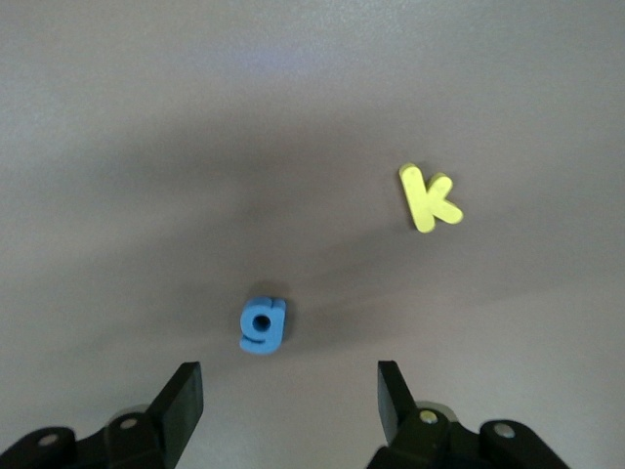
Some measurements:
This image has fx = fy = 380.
Say the move that gets the fingers lined up with the small blue letter at (x=264, y=317).
Just 0.017 m to the left and 0.010 m up.
